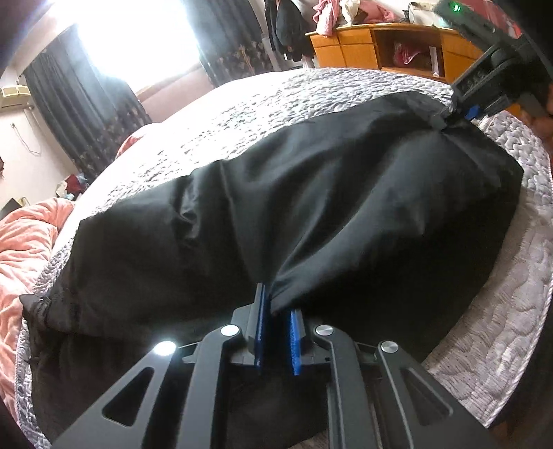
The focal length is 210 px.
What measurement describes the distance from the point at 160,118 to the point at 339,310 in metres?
3.49

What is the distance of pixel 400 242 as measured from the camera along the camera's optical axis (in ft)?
0.32

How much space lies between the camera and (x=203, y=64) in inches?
93.49

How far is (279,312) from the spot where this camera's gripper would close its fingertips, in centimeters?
3.3

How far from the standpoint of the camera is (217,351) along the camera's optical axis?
0.06m

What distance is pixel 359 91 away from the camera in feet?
1.01

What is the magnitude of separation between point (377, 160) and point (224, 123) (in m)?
0.35

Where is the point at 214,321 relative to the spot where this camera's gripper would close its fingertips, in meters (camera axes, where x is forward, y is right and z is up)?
(0.001, -0.042, -0.024)

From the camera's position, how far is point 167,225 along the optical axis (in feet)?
0.52

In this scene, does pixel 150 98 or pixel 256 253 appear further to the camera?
pixel 150 98

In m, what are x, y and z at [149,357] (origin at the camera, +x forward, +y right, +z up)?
(0.057, -0.045, -0.044)

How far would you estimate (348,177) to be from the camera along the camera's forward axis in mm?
143

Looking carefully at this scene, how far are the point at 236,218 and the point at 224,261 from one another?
36 millimetres

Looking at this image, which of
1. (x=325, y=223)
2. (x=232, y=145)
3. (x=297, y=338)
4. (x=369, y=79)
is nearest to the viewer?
(x=297, y=338)

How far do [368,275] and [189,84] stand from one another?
3623mm

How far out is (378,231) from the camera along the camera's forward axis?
0.10m

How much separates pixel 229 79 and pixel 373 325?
3810 millimetres

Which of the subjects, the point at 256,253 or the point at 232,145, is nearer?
the point at 256,253

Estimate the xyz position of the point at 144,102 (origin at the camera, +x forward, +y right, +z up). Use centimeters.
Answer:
(223.7, -194.0, 197.0)

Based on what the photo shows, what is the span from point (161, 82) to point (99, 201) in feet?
9.95

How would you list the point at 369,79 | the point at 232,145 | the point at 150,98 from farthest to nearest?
the point at 150,98
the point at 369,79
the point at 232,145

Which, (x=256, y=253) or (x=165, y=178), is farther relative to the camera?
(x=165, y=178)

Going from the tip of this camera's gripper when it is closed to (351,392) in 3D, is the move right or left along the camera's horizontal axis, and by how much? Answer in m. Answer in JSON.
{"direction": "right", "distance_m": 0.021}

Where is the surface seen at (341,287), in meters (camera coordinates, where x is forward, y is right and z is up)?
(0.101, 0.033, -0.026)

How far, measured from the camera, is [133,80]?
1929mm

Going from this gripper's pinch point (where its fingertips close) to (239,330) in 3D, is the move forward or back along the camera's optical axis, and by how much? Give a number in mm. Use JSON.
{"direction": "back", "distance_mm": 55}

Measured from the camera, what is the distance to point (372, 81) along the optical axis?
0.34 m
